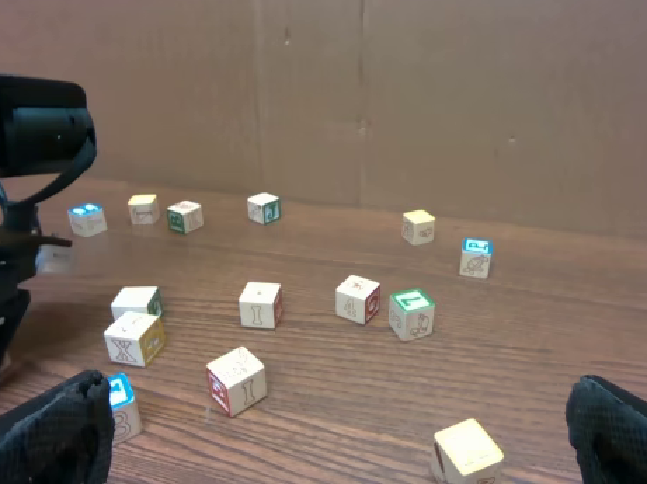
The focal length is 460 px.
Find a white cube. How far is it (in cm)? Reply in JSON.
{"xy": [237, 383], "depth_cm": 30.7}
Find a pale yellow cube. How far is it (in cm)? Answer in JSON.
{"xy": [465, 458], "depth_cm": 25.2}
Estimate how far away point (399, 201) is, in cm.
63.0
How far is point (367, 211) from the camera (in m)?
0.635
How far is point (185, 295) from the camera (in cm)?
44.8
